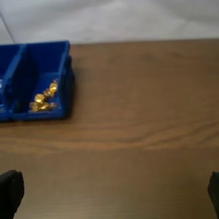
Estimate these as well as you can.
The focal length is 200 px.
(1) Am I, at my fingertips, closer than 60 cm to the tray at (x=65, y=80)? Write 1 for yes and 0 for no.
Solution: 1
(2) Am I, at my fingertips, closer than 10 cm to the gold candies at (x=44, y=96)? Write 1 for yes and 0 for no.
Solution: 0
